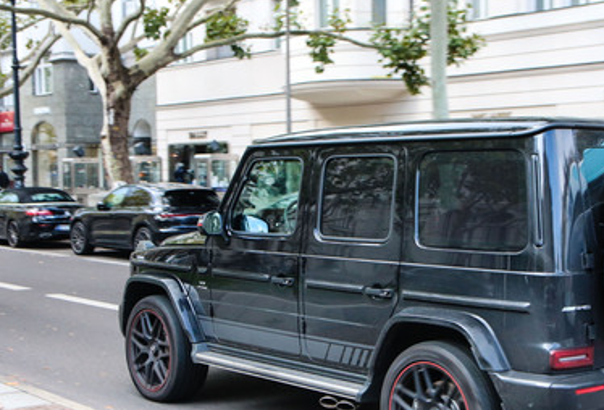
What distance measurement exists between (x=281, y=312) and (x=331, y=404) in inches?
28.2

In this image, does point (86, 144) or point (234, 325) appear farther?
point (86, 144)

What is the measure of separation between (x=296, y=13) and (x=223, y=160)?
6.04 metres

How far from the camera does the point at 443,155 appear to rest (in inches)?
203

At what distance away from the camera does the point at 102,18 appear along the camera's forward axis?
81.1 feet

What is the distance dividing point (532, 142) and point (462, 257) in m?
0.71

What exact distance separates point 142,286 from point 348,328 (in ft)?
7.43

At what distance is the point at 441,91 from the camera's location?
57.6ft

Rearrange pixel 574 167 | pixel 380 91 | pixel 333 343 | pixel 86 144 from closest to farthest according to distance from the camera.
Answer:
pixel 574 167
pixel 333 343
pixel 380 91
pixel 86 144

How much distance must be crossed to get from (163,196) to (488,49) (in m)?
10.6

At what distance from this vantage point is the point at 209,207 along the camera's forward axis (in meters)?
18.6

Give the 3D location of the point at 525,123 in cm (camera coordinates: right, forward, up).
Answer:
(114, 477, 42)

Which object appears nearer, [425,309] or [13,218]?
[425,309]

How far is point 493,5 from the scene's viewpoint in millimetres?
24762

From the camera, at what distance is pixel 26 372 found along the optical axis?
27.8 ft

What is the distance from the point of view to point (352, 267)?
5579 mm

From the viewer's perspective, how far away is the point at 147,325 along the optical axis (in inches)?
283

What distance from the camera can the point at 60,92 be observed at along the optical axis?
45297 mm

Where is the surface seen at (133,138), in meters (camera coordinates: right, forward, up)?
(-7.04, 40.71, 2.79)

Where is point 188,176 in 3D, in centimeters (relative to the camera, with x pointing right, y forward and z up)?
(-380, 3238, 94)

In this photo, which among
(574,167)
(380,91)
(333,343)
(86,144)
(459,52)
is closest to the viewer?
(574,167)

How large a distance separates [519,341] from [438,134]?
1237mm

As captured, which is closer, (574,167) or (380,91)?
(574,167)
